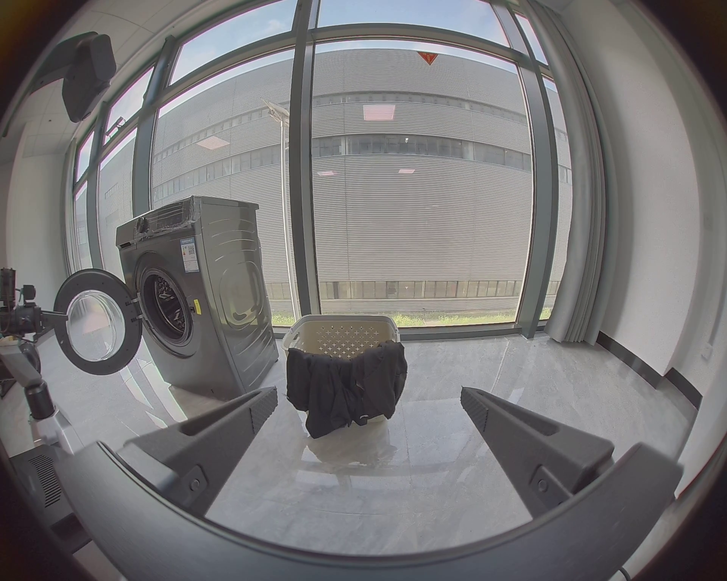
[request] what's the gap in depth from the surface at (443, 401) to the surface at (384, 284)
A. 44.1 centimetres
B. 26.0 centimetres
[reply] A
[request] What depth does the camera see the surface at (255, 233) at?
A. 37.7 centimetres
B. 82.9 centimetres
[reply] B
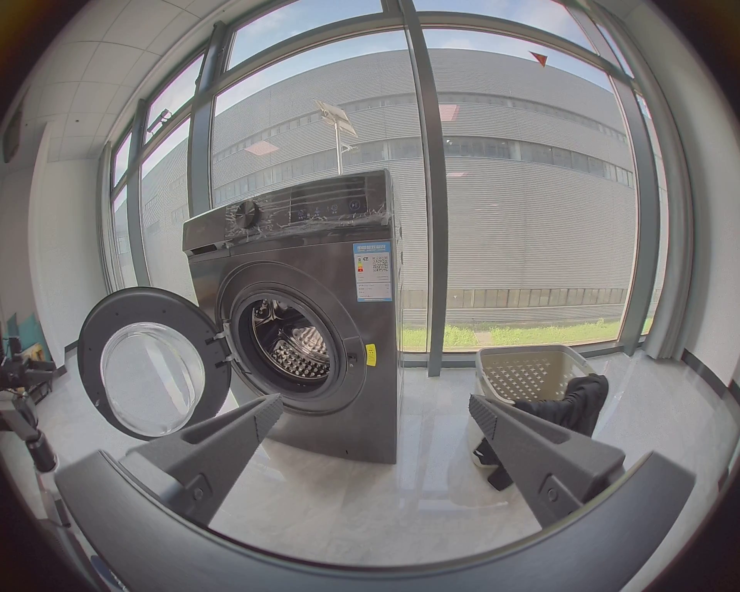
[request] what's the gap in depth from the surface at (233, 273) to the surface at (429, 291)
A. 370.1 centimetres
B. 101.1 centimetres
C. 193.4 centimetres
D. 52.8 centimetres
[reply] D
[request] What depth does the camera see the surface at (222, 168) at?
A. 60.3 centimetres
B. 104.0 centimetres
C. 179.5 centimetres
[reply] B
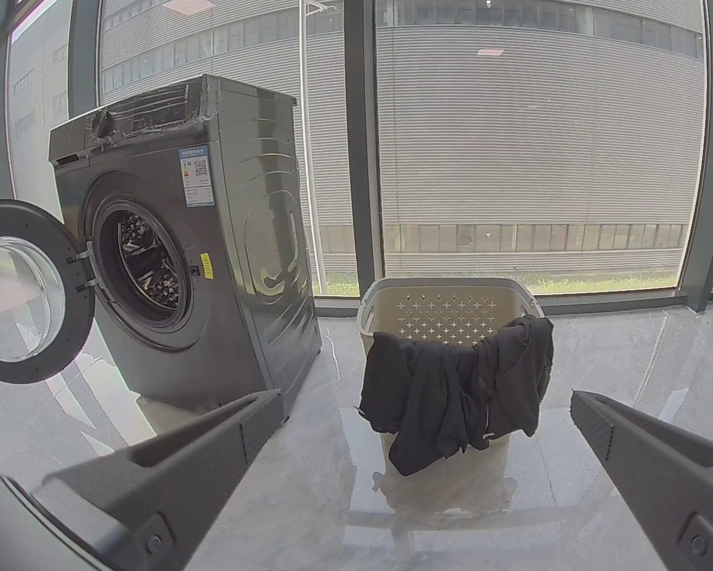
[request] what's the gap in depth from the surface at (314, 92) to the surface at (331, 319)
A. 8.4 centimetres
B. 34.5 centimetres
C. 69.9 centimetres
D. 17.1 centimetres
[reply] B
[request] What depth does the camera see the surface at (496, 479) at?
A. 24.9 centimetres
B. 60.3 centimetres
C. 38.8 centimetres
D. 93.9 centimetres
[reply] B
